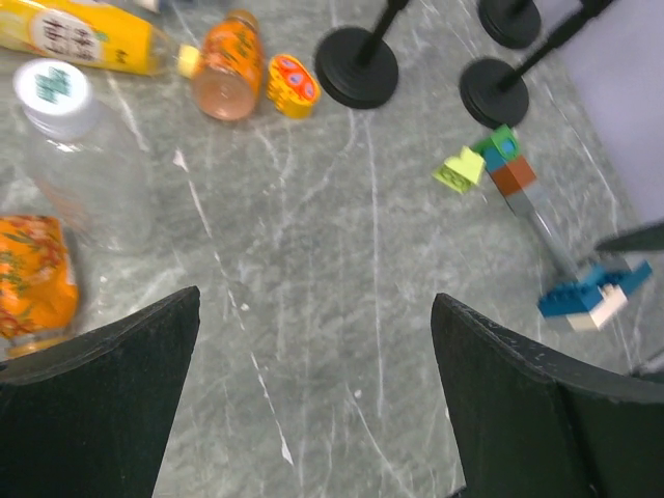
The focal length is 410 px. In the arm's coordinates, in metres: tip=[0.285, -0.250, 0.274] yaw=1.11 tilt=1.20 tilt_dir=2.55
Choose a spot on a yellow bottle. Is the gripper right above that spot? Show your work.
Yellow bottle: pixel (90, 33)
Where the gripper would land: (232, 345)
Offset right in the picture ~ -0.154 m
Offset up in the picture ~ 0.260 m
Picture right, in the arm's axes = (cos(yaw), sin(yaw)) = (cos(1.11), sin(1.11)) = (0.445, 0.896)
Picture up, in the arm's axes = (-sin(yaw), cos(yaw)) = (-0.896, 0.445)
Move = offset right * picture right + offset up * picture up = -0.154 * (0.445, 0.896) + 0.260 * (-0.896, 0.445) = (-0.301, -0.022) m
New position = tip + move = (0.285, -0.250) + (-0.301, -0.022) = (-0.016, -0.272) m
Length of the move = sqrt((-0.301)**2 + (-0.022)**2) = 0.302 m
Lined up (within 0.02 m)? 0.302 >= 0.02, so no
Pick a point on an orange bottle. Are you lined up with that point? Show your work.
Orange bottle: pixel (226, 75)
Where the gripper would land: (232, 345)
Offset right in the picture ~ -0.036 m
Offset up in the picture ~ 0.234 m
Picture right, in the arm's axes = (cos(yaw), sin(yaw)) = (cos(1.11), sin(1.11)) = (0.445, 0.896)
Picture up, in the arm's axes = (-sin(yaw), cos(yaw)) = (-0.896, 0.445)
Move = offset right * picture right + offset up * picture up = -0.036 * (0.445, 0.896) + 0.234 * (-0.896, 0.445) = (-0.226, 0.072) m
New position = tip + move = (0.285, -0.250) + (-0.226, 0.072) = (0.059, -0.178) m
Length of the move = sqrt((-0.226)**2 + 0.072**2) = 0.237 m
Lined up (within 0.02 m)? 0.237 >= 0.02, so no
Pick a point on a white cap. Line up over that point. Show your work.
White cap: pixel (54, 92)
Where the gripper would land: (232, 345)
Offset right in the picture ~ -0.112 m
Offset up in the picture ~ 0.094 m
Picture right, in the arm's axes = (cos(yaw), sin(yaw)) = (cos(1.11), sin(1.11)) = (0.445, 0.896)
Picture up, in the arm's axes = (-sin(yaw), cos(yaw)) = (-0.896, 0.445)
Move = offset right * picture right + offset up * picture up = -0.112 * (0.445, 0.896) + 0.094 * (-0.896, 0.445) = (-0.134, -0.059) m
New position = tip + move = (0.285, -0.250) + (-0.134, -0.059) = (0.151, -0.309) m
Length of the move = sqrt((-0.134)**2 + (-0.059)**2) = 0.146 m
Already lined up (within 0.02 m)? 0.146 >= 0.02, so no
